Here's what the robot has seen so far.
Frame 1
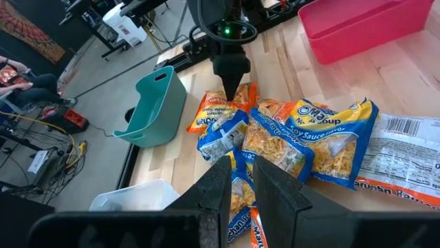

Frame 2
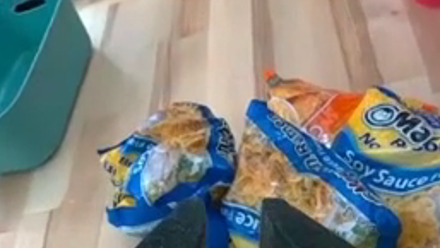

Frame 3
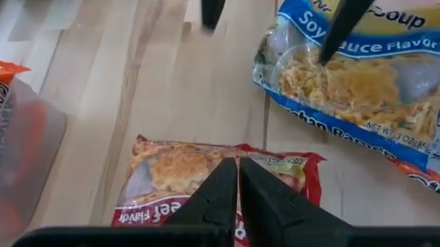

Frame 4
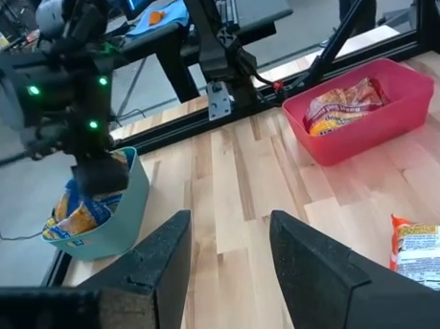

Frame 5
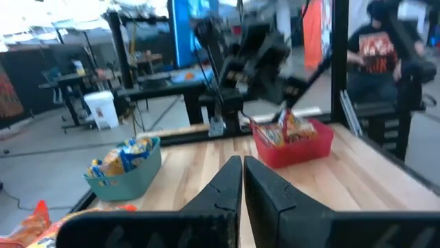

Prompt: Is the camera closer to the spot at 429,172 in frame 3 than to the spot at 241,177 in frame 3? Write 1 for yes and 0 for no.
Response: 0

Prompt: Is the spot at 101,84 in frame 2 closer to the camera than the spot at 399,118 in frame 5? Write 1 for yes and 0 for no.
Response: 1

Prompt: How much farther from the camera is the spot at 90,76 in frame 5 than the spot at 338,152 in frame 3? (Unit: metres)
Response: 3.98 meters

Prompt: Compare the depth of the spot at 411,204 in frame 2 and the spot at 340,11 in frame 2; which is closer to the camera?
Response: the spot at 411,204 in frame 2

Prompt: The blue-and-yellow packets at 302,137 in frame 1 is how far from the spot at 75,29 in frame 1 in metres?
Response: 6.12 meters

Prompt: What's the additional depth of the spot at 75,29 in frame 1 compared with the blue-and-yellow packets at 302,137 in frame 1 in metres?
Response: 4.62 meters

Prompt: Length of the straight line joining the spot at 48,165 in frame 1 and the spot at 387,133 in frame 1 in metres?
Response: 3.49 meters

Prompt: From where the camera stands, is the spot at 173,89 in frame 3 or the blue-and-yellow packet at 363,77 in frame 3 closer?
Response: the blue-and-yellow packet at 363,77 in frame 3

